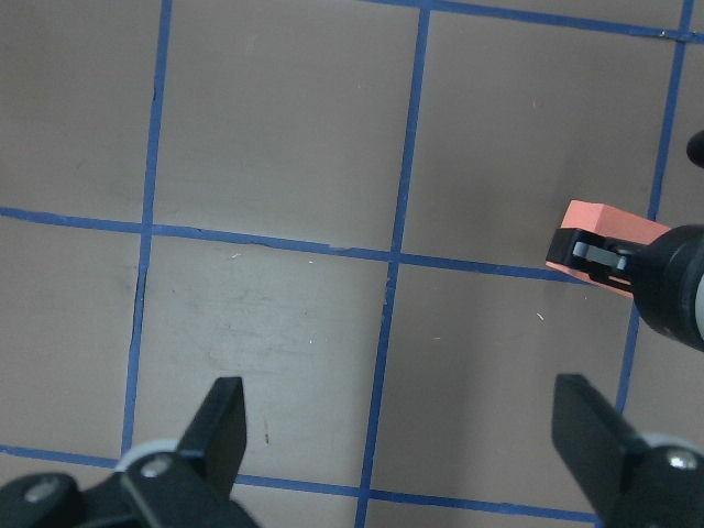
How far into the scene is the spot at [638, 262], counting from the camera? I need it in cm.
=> about 31.3cm
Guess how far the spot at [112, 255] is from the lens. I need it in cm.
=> about 49.4cm
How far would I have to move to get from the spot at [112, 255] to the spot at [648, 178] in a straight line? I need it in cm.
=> about 51.7cm
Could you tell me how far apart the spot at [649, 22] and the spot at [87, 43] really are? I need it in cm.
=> about 52.6cm
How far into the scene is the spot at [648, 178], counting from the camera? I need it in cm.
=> about 48.9cm
